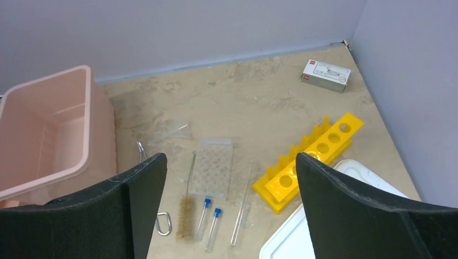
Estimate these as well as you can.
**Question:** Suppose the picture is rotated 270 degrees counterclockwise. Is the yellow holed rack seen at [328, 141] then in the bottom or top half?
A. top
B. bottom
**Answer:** B.

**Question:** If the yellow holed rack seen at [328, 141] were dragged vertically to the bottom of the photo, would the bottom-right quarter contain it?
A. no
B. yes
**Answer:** B.

